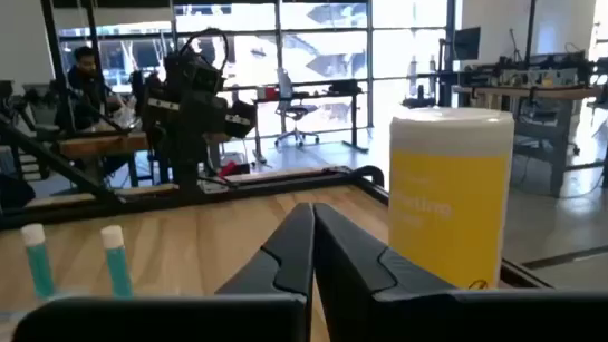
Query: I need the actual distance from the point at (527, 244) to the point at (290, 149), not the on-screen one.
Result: roughly 256cm
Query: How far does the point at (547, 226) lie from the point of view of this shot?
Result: roughly 247cm
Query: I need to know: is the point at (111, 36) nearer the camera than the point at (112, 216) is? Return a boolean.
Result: false
